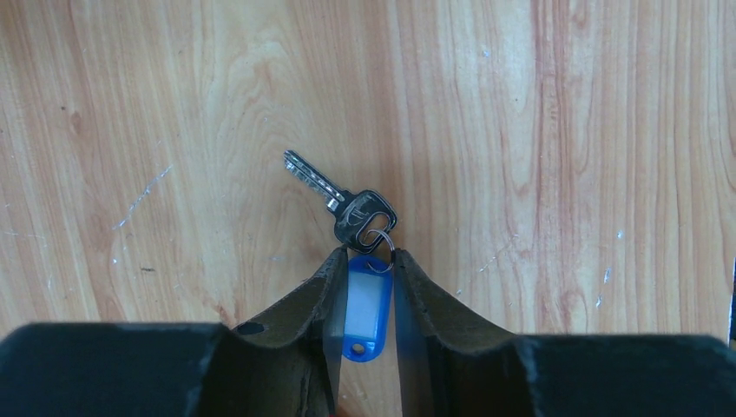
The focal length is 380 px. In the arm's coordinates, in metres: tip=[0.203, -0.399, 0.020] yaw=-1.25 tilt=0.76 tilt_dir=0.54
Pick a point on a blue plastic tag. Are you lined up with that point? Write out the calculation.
Blue plastic tag: at (369, 284)
Spot straight below the gripper: (371, 256)
Offset right in the picture ≈ 0.001 m
Offset up in the picture ≈ -0.010 m
Picture right, in the arm's axes = (cos(yaw), sin(yaw)) = (cos(-1.25), sin(-1.25)) = (0.315, -0.949)
Picture up, in the arm's axes = (-sin(yaw), cos(yaw)) = (0.949, 0.315)
Move = offset right · picture right + offset up · picture up = 0.001 · (0.315, -0.949) + (-0.010) · (0.949, 0.315) = (-0.009, -0.004) m
New position = tip + move = (0.203, -0.399) + (-0.009, -0.004) = (0.194, -0.403) m
Length of the move = √((-0.009)² + (-0.004)²) = 0.010 m
Lined up (within 0.02 m)? 0.010 < 0.02, so yes
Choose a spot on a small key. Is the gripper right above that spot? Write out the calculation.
Small key: at (353, 208)
Spot straight below the gripper: (371, 256)
Offset right in the picture ≈ -0.008 m
Offset up in the picture ≈ 0.018 m
Picture right, in the arm's axes = (cos(yaw), sin(yaw)) = (cos(-1.25), sin(-1.25)) = (0.315, -0.949)
Picture up, in the arm's axes = (-sin(yaw), cos(yaw)) = (0.949, 0.315)
Move = offset right · picture right + offset up · picture up = -0.008 · (0.315, -0.949) + 0.018 · (0.949, 0.315) = (0.015, 0.013) m
New position = tip + move = (0.203, -0.399) + (0.015, 0.013) = (0.218, -0.386) m
Length of the move = √(0.015² + 0.013²) = 0.01985 m
Lined up (within 0.02 m)? 0.01985 < 0.02, so yes
